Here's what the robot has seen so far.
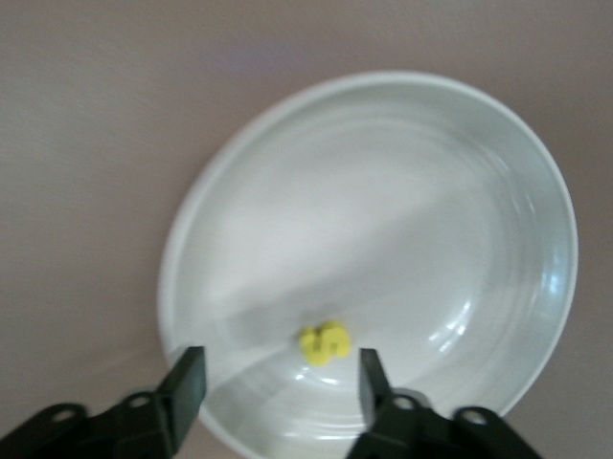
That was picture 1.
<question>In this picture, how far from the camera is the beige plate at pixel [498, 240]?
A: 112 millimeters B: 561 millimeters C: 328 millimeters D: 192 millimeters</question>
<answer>D</answer>
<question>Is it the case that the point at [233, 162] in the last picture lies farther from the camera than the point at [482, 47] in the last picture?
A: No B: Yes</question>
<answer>A</answer>
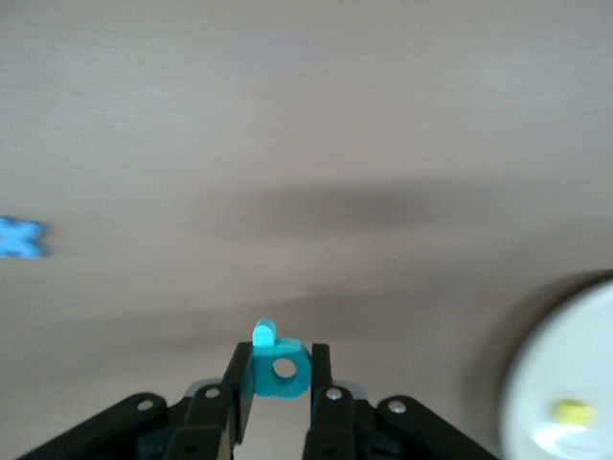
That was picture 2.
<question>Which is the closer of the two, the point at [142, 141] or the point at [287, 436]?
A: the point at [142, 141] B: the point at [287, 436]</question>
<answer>A</answer>
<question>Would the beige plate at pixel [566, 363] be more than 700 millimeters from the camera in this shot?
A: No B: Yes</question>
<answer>A</answer>
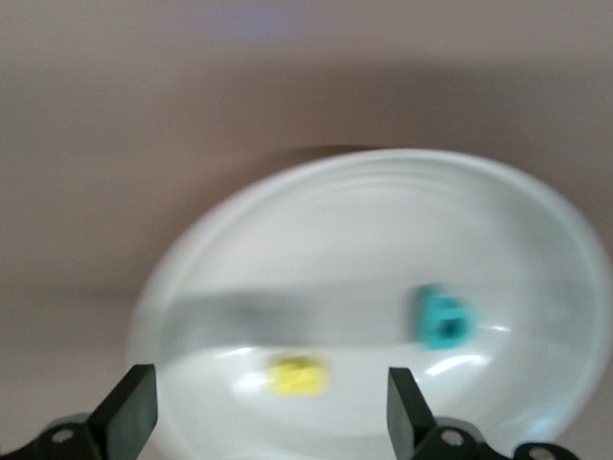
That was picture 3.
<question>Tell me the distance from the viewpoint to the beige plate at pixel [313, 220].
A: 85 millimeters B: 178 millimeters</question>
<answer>B</answer>
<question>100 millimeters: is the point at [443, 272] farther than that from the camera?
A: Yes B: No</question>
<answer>A</answer>
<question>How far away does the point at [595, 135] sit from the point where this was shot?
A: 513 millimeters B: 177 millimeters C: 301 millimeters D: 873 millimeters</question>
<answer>B</answer>
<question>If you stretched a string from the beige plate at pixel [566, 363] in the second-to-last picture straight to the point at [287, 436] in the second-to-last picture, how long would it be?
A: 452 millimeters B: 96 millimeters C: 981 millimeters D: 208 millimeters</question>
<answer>D</answer>
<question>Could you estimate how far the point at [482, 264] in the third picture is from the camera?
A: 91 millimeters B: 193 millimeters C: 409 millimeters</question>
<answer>B</answer>
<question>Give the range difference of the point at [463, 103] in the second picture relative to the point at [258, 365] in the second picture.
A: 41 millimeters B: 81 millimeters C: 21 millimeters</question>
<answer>B</answer>
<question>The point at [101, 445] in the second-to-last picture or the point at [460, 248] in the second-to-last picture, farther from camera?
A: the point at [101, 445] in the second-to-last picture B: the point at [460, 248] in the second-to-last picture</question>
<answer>B</answer>
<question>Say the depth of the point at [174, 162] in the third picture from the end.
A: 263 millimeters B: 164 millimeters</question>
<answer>B</answer>
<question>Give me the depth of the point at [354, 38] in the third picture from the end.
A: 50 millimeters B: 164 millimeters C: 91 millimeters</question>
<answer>B</answer>
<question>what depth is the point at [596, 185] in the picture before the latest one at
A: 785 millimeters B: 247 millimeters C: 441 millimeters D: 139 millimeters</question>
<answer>B</answer>
